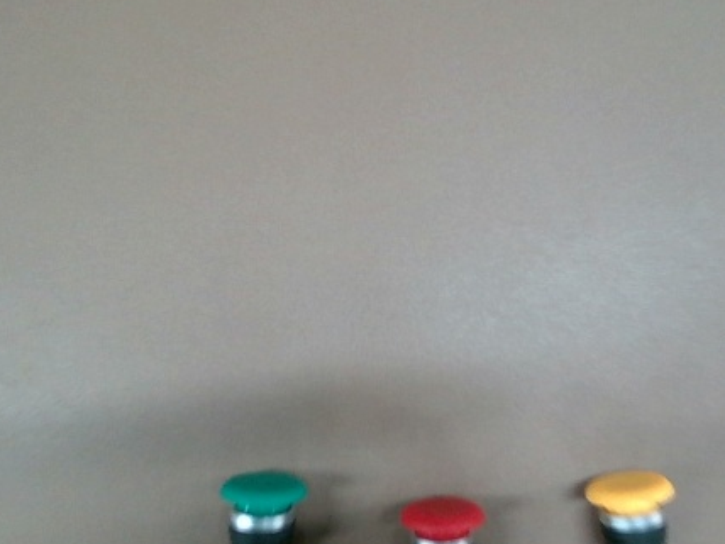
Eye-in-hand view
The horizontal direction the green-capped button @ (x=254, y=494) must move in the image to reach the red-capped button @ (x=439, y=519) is right.
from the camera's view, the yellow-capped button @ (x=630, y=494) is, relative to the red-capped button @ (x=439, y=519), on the right.
